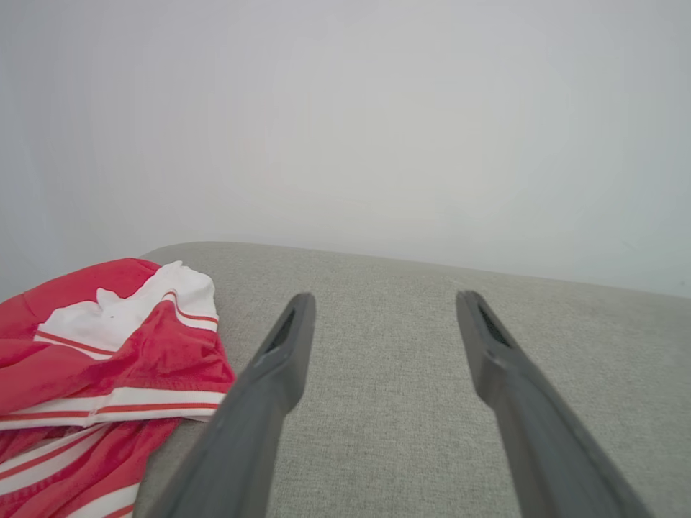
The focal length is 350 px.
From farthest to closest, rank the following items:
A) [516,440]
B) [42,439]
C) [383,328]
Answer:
1. [383,328]
2. [42,439]
3. [516,440]

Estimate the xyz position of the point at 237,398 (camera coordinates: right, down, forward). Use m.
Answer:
(-0.020, 0.027, 0.071)

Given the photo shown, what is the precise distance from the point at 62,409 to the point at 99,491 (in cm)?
4.7

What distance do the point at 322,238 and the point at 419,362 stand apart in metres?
0.39

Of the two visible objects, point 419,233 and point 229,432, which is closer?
point 229,432

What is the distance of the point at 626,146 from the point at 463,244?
31.0 centimetres

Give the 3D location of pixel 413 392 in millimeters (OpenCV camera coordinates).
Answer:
(51, 100, 263)

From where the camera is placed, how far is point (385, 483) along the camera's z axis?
0.21m

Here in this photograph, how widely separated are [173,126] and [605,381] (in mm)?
653

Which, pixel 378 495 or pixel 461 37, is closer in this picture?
pixel 378 495

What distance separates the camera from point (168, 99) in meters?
0.56

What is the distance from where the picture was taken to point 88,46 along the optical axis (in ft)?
1.74

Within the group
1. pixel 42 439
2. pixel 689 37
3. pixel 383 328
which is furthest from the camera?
pixel 689 37

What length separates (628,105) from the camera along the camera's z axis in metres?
0.48

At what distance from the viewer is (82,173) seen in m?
0.63

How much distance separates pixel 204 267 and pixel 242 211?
0.21 metres

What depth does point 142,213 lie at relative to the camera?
66.0 centimetres

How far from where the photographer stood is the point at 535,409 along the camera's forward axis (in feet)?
0.20

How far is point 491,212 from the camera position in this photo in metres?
0.59

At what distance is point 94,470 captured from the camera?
19.8 centimetres

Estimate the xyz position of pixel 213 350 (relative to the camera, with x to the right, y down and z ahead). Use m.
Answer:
(-0.091, 0.063, 0.258)

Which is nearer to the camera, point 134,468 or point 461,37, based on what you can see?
point 134,468

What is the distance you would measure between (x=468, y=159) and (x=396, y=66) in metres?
0.18
